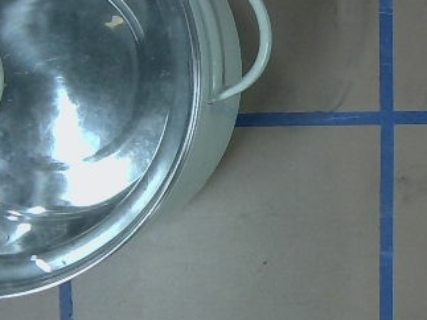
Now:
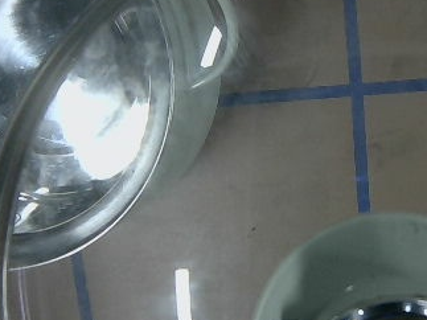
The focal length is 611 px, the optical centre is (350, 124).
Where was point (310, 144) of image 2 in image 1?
[332, 175]
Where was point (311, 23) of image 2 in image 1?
[343, 45]
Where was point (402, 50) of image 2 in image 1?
out of view
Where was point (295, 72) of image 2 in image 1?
[322, 96]
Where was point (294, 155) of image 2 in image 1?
[314, 186]
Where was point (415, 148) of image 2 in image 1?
out of view
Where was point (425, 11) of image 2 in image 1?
out of view
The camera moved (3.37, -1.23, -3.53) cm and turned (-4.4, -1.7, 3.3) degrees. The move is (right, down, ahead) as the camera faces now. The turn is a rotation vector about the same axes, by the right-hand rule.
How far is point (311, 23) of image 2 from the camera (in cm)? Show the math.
In image 1: (343, 45)
Lens distortion: small
Without the rotation = (343, 45) rotated by (4.4, 1.7, -3.3) degrees = (355, -3)
Parallax in x = 355 − 311 = 44 px
Pixels from centre = 355 − 350 = 5 px
Depth = (focal length × move right − pixels from centre × move ahead) ÷ parallax = (611 × 3.37 − 5 × (-3.53)) ÷ 44 = (2059.07 − (-17.65)) ÷ 44 = 2076.72 ÷ 44 = 47.2 cm
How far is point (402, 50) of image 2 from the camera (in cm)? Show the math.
In image 1: out of view, so can't triangulate
Estimated depth ≈ 46.8 cm
